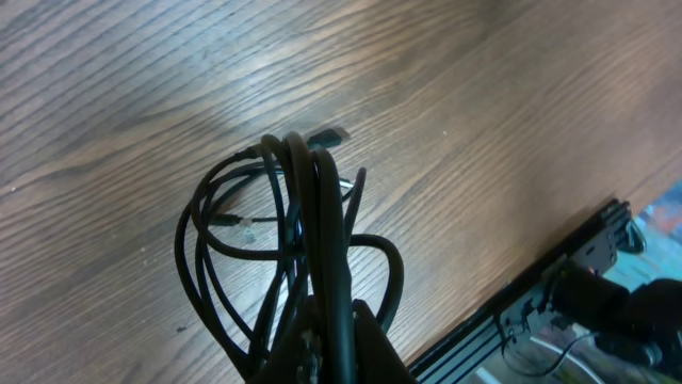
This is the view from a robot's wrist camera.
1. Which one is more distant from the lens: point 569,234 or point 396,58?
point 569,234
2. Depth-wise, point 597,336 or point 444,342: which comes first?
point 597,336
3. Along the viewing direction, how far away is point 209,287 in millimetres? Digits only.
294
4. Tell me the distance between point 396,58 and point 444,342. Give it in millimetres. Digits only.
326
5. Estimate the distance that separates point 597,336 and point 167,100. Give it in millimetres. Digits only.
449
